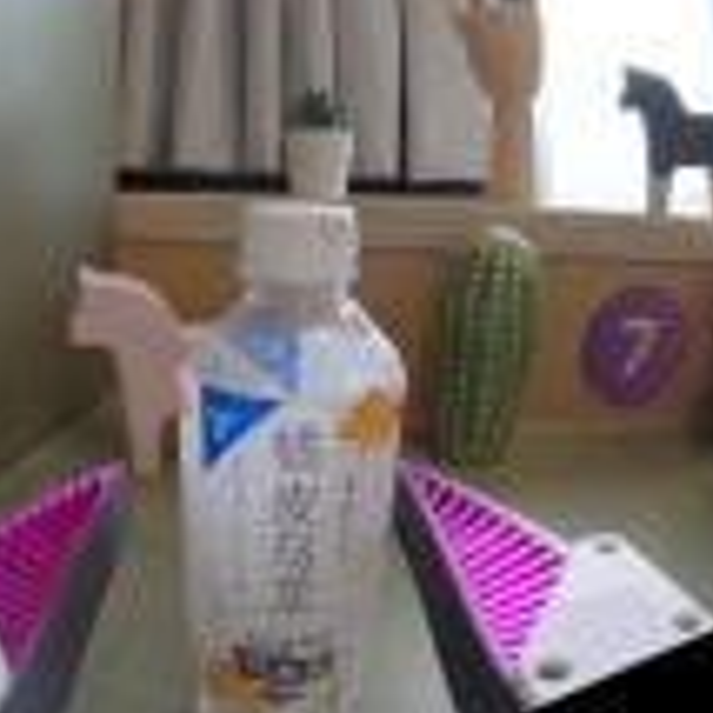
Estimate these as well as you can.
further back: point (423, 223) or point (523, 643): Point (423, 223)
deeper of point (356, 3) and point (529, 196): Point (356, 3)
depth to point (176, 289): 52.5 cm
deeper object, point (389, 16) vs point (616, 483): Point (389, 16)
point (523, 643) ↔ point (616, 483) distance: 40.1 cm
